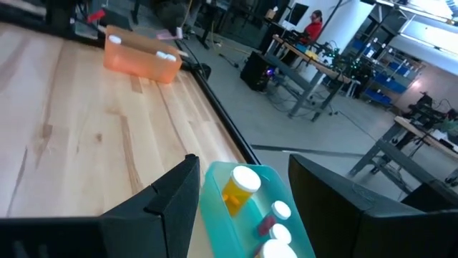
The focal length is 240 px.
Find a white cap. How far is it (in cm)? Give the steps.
Pixel: (245, 178)
Edges: (232, 170), (259, 187)
Size in pixels = sqrt((259 - 232)^2 + (187 - 170)^2) = 32 px
Physical size ≈ 4.4 cm
Depth = focal length * physical size / size in pixels = 240 * 4.4 / 32 = 33.0 cm
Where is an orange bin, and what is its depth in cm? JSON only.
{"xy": [131, 58], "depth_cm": 54.7}
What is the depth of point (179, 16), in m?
0.503
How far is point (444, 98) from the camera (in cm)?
436.8
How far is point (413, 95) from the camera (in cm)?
472.3
